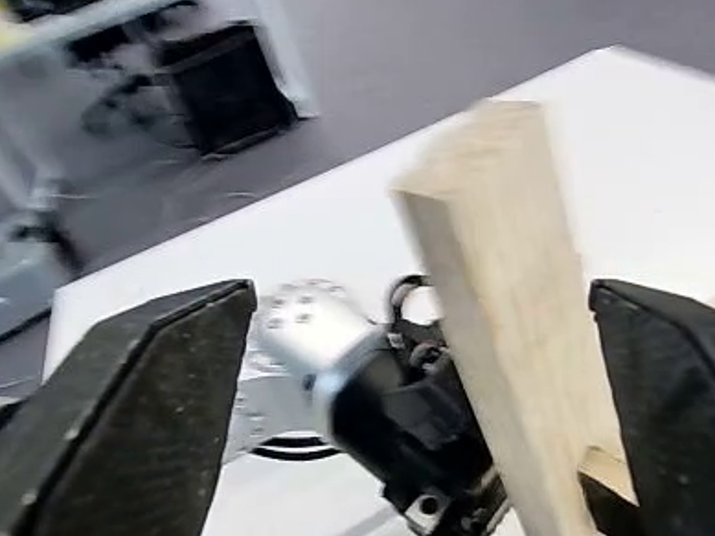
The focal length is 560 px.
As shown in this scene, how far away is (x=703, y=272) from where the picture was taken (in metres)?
0.356

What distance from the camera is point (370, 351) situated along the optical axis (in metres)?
0.220

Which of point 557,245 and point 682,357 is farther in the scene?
point 557,245

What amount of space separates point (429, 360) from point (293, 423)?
80mm

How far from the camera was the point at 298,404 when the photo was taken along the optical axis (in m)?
0.241

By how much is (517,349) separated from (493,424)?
0.027 m

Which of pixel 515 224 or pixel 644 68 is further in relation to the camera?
pixel 644 68

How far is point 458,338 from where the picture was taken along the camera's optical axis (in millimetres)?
129

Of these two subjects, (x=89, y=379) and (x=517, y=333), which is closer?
(x=89, y=379)

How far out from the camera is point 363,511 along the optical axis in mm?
326

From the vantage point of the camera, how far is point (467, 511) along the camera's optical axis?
0.620 ft

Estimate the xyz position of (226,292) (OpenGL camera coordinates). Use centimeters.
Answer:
(-2.1, -0.4, -9.6)

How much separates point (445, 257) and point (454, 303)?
0.012 meters

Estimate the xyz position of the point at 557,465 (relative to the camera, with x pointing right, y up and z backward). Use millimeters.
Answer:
(51, -51, -138)

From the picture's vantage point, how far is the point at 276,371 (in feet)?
0.784

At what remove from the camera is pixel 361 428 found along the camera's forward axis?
0.212m

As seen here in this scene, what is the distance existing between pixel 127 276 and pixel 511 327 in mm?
592

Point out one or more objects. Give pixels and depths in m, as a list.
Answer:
- leg [517, 322]: 0.120 m
